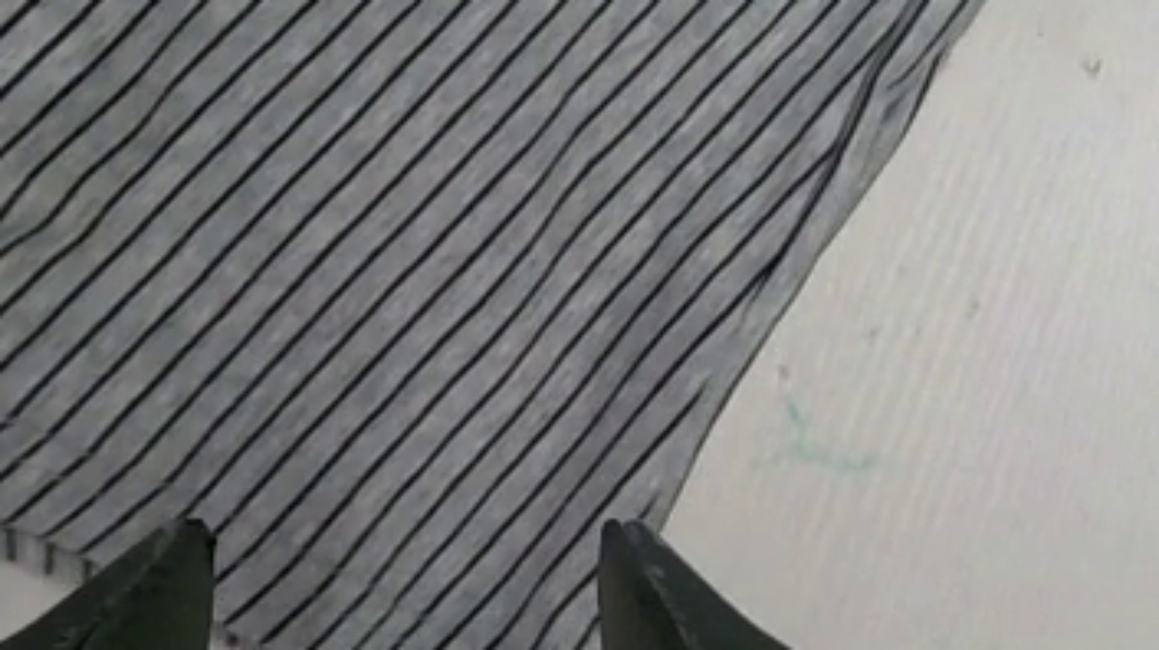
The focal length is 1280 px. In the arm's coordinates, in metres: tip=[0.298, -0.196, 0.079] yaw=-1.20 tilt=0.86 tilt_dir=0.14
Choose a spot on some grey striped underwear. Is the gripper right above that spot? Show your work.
Grey striped underwear: at (303, 100)
Spot straight below the gripper: (321, 475)
Gap right in the image ≈ -0.003 m
Gap up in the image ≈ 0.060 m
Image right, in the arm's axes = (cos(yaw), sin(yaw)) = (cos(-1.20), sin(-1.20)) = (0.362, -0.932)
Image up, in the arm's axes = (-sin(yaw), cos(yaw)) = (0.932, 0.362)
Move = gap right * image right + gap up * image up = -0.003 * (0.362, -0.932) + 0.060 * (0.932, 0.362) = (0.055, 0.025) m
Goal = tip + move = (0.298, -0.196) + (0.055, 0.025) = (0.353, -0.171) m
Length of the move = sqrt(0.055^2 + 0.025^2) = 0.060 m
Lined up (within 0.02 m)? 0.060 >= 0.02, so no
